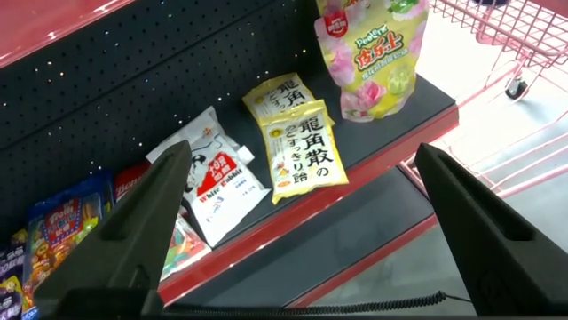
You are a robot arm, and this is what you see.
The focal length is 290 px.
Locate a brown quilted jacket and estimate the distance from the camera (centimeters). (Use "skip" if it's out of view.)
skip
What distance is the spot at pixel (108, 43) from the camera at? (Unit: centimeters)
47.3
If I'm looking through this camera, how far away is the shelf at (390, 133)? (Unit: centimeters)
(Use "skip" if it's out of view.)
53.4
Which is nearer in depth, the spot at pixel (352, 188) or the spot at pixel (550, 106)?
spot at pixel (352, 188)
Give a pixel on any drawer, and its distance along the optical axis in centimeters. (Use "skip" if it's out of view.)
skip
